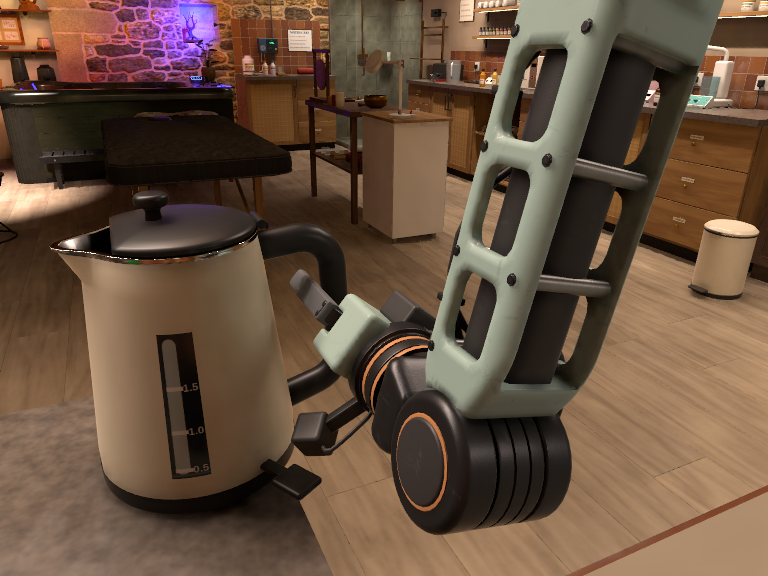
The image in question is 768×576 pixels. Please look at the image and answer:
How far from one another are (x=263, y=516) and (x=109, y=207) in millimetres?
4742

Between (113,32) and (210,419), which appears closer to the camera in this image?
(210,419)

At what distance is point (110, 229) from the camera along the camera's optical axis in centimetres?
41.1

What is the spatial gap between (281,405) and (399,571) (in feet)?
3.785

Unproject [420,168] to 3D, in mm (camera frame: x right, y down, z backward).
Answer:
(232, -760, -3666)

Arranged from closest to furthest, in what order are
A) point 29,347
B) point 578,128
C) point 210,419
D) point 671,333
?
point 578,128 → point 210,419 → point 29,347 → point 671,333

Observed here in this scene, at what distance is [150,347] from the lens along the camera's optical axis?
1.268ft

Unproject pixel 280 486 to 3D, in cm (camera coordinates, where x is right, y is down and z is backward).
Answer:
(-7.6, 14.6, -42.5)

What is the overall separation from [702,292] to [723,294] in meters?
0.109

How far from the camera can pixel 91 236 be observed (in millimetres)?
422

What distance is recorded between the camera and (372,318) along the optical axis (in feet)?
1.255

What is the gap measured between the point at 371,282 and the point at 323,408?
1.220 m

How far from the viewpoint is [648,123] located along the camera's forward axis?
3.609 m

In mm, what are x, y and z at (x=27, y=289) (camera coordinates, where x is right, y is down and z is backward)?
(-1887, 8, -3051)

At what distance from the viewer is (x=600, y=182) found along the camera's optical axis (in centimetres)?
25.7

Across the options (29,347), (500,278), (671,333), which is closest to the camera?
(500,278)

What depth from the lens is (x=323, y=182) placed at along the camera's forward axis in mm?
5535

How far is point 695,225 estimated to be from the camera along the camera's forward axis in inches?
134.71

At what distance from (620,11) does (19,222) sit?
4.835 m

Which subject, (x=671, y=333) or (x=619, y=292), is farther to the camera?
(x=671, y=333)

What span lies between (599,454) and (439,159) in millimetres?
2317

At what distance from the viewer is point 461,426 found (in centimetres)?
28.1
